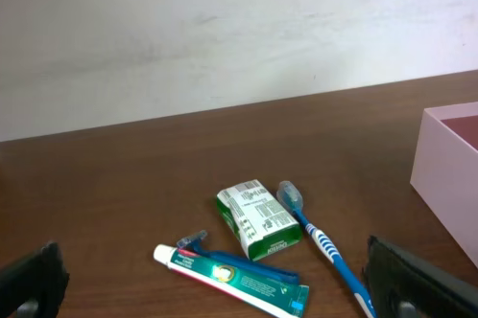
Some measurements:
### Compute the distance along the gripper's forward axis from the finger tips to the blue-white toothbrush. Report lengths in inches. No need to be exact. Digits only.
8

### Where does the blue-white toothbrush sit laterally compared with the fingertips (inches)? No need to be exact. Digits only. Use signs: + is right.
3

